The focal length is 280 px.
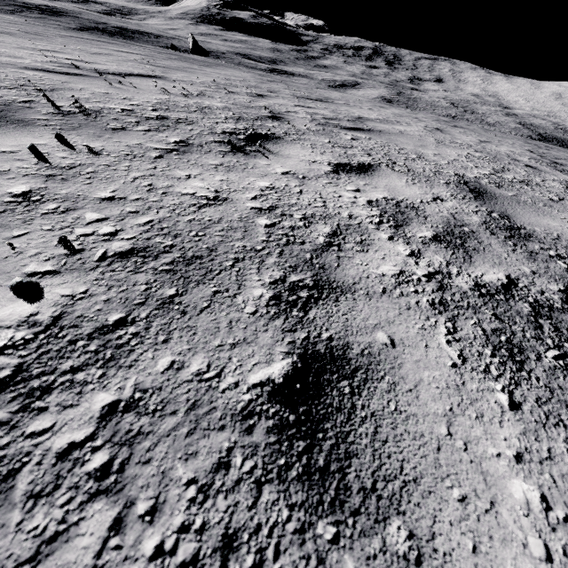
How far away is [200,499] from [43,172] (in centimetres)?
174

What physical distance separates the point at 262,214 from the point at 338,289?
65 cm

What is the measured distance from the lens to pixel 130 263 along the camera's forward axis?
39.7 inches

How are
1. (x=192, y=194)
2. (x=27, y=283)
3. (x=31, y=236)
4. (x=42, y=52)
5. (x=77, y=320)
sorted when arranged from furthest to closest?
(x=42, y=52) > (x=192, y=194) > (x=31, y=236) > (x=27, y=283) > (x=77, y=320)

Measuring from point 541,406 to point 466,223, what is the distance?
1395 mm

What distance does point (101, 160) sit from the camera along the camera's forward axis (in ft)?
5.68

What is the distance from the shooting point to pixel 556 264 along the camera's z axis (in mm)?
1583

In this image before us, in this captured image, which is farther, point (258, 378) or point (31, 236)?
point (31, 236)

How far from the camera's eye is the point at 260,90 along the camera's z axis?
7.07m

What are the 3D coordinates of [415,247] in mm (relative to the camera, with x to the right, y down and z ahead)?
(685, -191, 1477)

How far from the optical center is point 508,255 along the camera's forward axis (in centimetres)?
158

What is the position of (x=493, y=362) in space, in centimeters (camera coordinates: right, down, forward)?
(67, 25, 91)

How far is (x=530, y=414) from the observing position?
2.55 ft

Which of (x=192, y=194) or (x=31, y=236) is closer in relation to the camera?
(x=31, y=236)

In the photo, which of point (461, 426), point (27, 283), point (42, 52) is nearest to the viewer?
point (461, 426)

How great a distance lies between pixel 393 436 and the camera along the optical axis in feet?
2.20

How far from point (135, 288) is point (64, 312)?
192mm

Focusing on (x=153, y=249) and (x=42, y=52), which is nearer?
(x=153, y=249)

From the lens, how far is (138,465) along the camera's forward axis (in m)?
0.55

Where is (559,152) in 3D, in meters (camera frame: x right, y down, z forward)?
(8.17, -3.91, 8.42)

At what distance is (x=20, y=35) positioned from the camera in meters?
6.94

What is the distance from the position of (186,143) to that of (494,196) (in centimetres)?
273

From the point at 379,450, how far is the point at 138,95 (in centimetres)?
434
